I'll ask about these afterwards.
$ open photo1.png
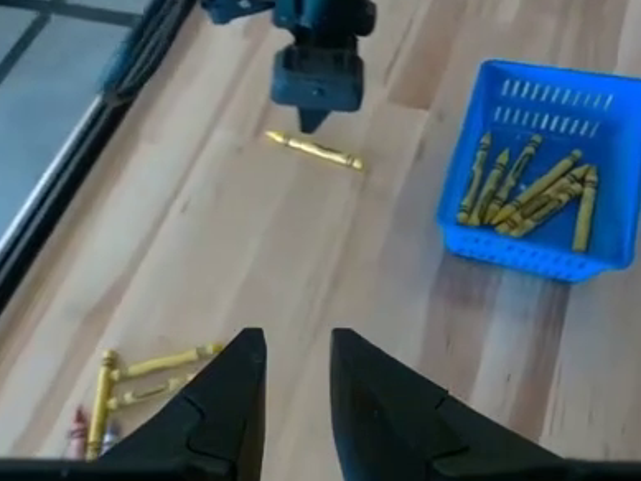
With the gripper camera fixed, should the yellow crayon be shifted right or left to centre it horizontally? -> left
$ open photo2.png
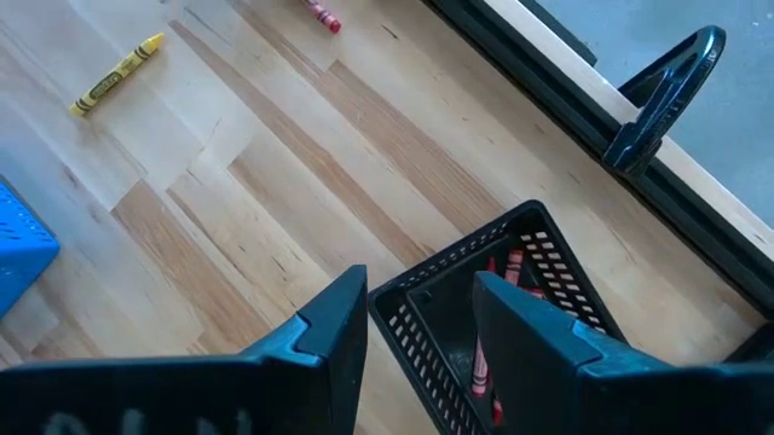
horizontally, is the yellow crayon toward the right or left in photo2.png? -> left
